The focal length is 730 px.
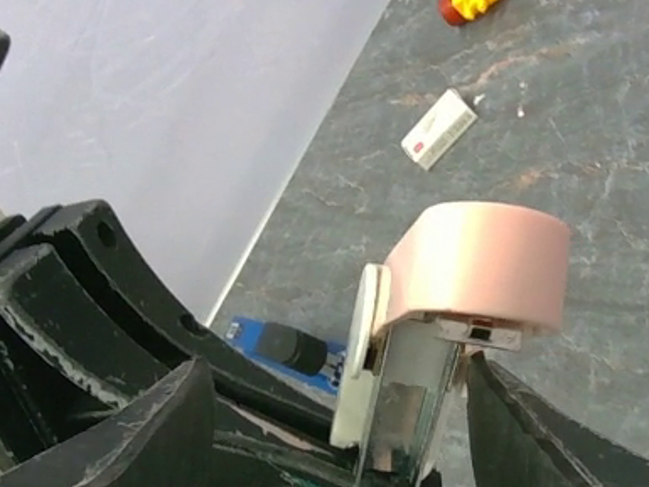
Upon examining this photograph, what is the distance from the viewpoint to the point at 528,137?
0.50 m

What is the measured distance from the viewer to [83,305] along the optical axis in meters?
0.17

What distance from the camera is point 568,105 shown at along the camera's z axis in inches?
18.95

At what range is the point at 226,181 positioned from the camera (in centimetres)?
75.3

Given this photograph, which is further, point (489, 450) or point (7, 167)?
point (7, 167)

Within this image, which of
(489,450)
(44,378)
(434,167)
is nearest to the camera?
(489,450)

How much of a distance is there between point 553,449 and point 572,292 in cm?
34.4

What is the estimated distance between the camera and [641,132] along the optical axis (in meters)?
0.43

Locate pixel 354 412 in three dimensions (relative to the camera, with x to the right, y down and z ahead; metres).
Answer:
(0.007, 0.041, 0.173)

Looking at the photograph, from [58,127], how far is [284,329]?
300 mm

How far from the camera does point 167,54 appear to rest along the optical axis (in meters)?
0.69

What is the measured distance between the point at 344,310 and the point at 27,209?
31.1 cm

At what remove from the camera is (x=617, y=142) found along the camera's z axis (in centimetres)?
43.9

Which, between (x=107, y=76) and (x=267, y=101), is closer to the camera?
(x=107, y=76)

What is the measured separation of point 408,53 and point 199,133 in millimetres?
218

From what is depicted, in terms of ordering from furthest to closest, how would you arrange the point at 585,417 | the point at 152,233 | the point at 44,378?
1. the point at 152,233
2. the point at 585,417
3. the point at 44,378

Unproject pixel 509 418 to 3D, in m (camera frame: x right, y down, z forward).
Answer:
(0.028, 0.027, 0.109)

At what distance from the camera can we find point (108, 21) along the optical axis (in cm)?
65.4

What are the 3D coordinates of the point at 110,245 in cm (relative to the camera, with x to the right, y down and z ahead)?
(-5.5, 0.1, 18.9)

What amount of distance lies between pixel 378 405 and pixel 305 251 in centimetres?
46.9

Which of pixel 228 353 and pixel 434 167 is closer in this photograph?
pixel 228 353

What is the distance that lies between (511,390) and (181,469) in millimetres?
56

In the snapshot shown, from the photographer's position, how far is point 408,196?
0.56 meters
